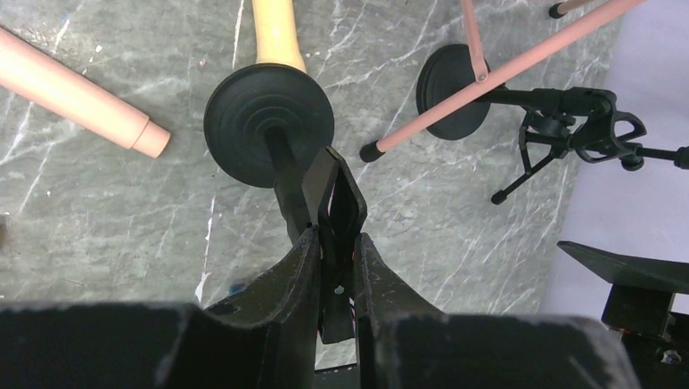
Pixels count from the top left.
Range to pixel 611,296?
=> ~34.2 cm
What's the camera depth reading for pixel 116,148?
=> ~32.0 cm
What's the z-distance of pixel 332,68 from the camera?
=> ~39.3 cm
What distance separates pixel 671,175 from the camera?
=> ~57.2 cm
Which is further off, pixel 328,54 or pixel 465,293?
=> pixel 465,293
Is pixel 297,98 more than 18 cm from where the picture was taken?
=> yes
